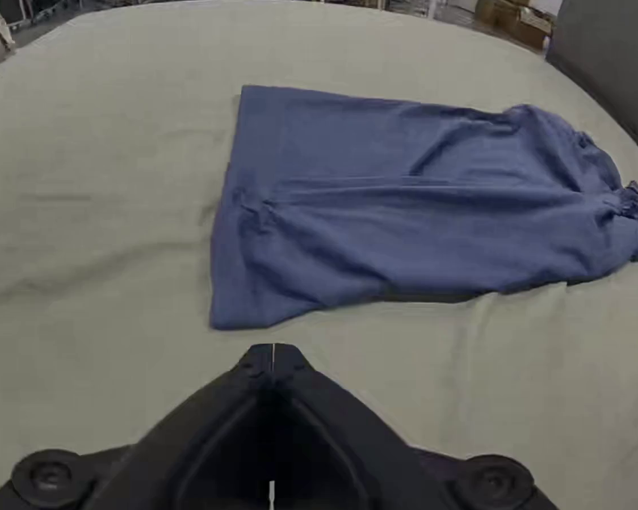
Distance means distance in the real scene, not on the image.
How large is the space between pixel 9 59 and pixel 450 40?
1411 millimetres

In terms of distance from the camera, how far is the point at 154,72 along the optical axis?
0.47 metres

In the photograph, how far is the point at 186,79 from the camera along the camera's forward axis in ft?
1.50

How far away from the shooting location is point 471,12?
451.3 centimetres

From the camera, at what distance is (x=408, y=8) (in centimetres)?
329.7

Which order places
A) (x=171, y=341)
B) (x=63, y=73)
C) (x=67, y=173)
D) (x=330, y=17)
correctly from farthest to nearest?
(x=330, y=17), (x=63, y=73), (x=67, y=173), (x=171, y=341)

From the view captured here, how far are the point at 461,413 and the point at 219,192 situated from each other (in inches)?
11.56

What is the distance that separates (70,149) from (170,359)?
328mm

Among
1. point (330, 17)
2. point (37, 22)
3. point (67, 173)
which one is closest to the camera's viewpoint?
point (67, 173)

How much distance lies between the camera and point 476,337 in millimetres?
249

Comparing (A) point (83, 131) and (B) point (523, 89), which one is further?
(B) point (523, 89)

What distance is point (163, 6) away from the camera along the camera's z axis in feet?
2.72

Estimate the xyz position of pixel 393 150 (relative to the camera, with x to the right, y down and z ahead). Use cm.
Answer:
(9.3, -12.3, 37.1)

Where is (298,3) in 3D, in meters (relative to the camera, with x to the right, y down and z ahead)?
(-0.046, -0.866, 0.888)

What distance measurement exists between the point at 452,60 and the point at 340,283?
0.71 m

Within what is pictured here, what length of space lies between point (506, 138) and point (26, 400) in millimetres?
647

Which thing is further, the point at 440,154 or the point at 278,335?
the point at 440,154

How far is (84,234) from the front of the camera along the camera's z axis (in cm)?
25.6

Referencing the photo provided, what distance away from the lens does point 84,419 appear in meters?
0.17

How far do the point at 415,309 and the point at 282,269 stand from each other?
0.375ft

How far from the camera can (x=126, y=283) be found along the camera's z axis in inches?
9.41

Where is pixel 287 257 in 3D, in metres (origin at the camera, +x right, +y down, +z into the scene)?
(-0.026, 0.003, 0.267)

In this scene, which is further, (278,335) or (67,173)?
(67,173)
